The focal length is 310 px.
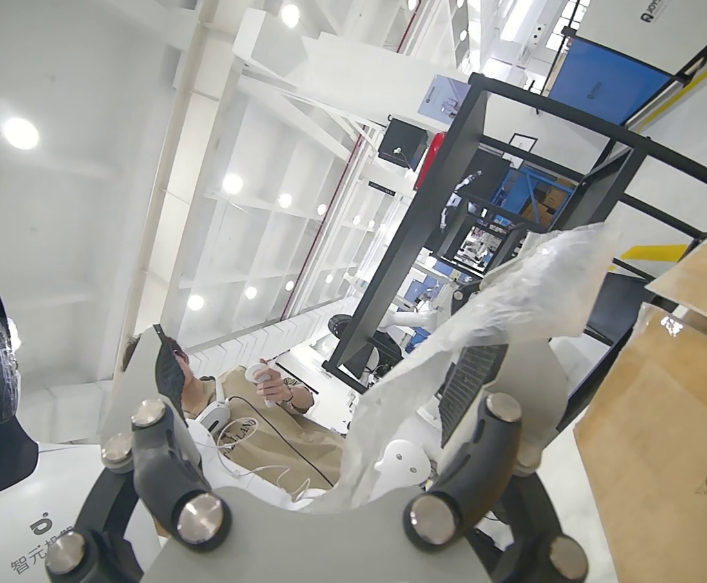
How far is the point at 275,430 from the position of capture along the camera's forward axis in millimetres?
898

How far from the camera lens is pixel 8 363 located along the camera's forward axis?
1.209 ft

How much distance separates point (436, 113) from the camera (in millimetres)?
3507

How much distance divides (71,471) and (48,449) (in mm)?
73

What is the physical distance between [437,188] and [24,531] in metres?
0.915

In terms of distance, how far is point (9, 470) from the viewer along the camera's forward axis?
0.320m

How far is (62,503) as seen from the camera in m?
0.313

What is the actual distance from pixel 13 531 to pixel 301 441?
0.655 meters

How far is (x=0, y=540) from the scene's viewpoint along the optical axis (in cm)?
25.6

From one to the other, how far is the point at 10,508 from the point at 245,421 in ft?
2.148

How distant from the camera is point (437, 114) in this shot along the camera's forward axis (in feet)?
11.496

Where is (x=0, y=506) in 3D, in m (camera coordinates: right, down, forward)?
(-0.384, 0.235, 0.282)

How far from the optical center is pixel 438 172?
746 millimetres

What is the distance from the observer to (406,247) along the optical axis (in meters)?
0.878

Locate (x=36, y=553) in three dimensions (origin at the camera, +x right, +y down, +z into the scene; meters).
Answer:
(-0.321, 0.268, 0.265)

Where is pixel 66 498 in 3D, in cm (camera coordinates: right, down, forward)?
(-33.3, 24.1, 32.0)
